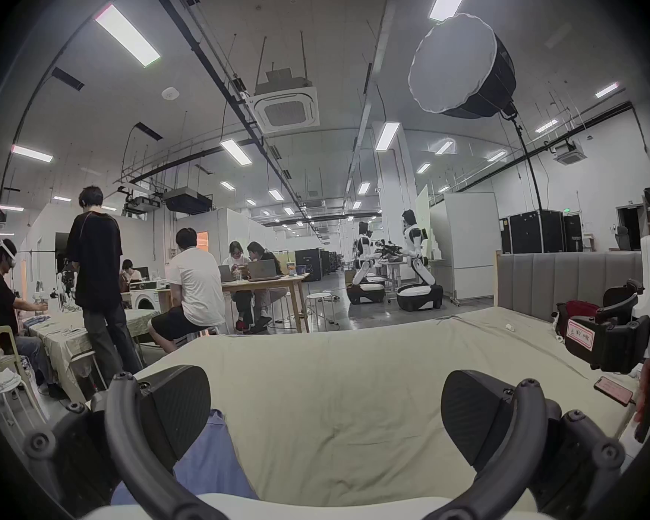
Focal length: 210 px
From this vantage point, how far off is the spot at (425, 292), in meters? 2.853 m
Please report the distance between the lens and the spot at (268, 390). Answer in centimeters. 60.0 cm
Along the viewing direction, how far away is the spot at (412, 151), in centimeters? 651.8 cm
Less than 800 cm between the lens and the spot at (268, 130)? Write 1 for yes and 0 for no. 1
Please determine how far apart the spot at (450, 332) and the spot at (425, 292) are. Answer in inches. 84.0 in
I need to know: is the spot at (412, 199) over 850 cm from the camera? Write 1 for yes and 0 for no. 0
